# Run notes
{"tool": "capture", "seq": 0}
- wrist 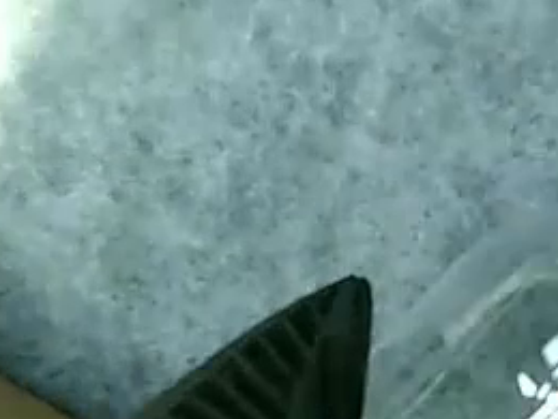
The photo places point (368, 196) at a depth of 13.4cm.
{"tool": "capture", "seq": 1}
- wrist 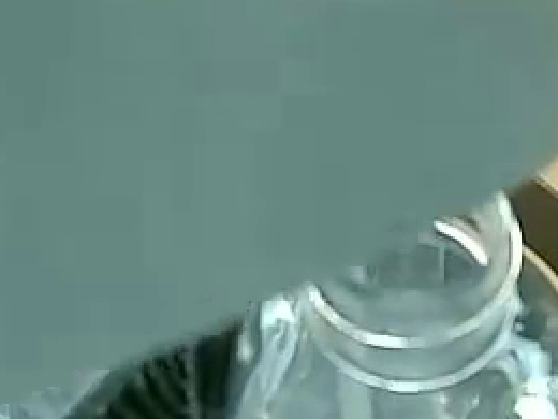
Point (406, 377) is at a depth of 10.5cm.
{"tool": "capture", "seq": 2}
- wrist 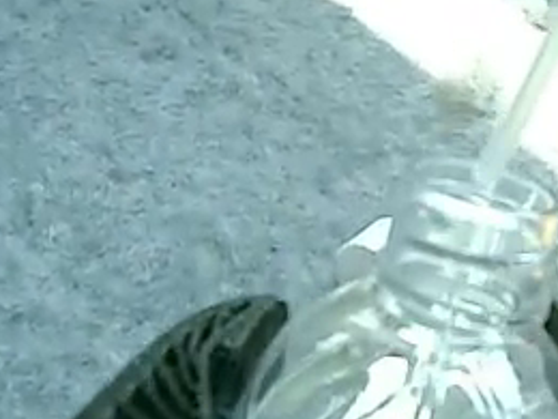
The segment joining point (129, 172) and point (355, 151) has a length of 7.1cm.
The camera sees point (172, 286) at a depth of 27.8cm.
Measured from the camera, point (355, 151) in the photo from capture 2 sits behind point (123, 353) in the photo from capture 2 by 5.9cm.
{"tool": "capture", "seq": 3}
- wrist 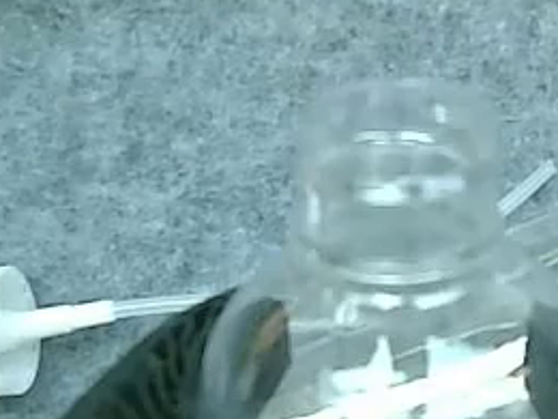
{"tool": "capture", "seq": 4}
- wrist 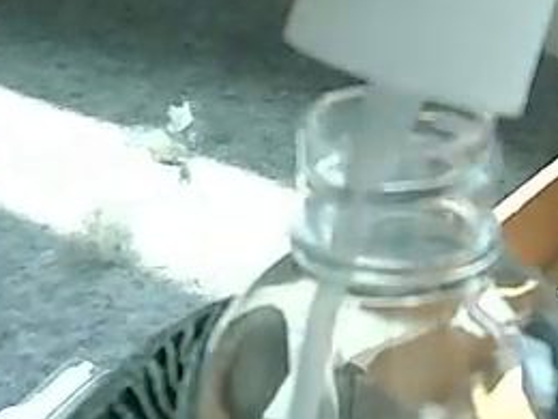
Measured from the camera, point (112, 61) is 49.1cm away.
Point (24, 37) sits 51.4cm from the camera.
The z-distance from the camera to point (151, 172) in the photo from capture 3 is 18.9cm.
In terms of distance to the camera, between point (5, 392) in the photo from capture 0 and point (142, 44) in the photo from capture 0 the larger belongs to point (5, 392) in the photo from capture 0.
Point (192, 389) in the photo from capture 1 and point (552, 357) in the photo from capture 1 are 3.9cm apart.
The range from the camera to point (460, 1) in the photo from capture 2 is 39.2cm.
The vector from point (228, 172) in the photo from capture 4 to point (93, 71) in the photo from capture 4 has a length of 11.3cm.
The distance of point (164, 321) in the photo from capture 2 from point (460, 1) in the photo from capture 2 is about 19.9cm.
